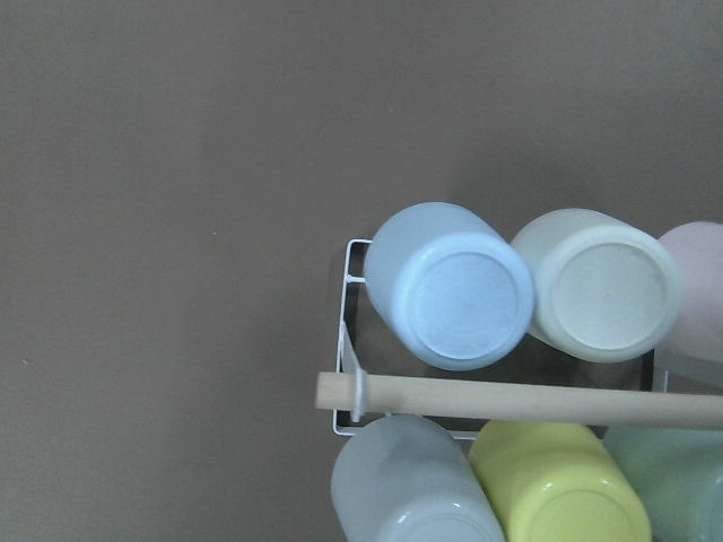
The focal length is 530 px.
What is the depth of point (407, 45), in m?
0.365
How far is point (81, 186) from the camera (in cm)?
35.2
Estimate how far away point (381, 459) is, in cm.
25.9
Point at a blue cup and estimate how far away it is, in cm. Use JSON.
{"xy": [458, 288], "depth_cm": 23.6}
